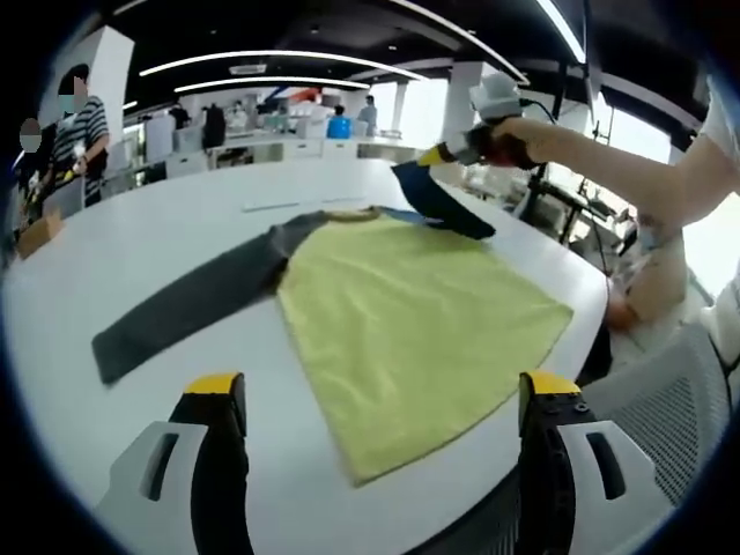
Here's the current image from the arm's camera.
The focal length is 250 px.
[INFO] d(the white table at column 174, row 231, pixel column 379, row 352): 45 cm.
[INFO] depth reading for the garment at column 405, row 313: 27 cm.
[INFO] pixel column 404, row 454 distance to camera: 14 cm.
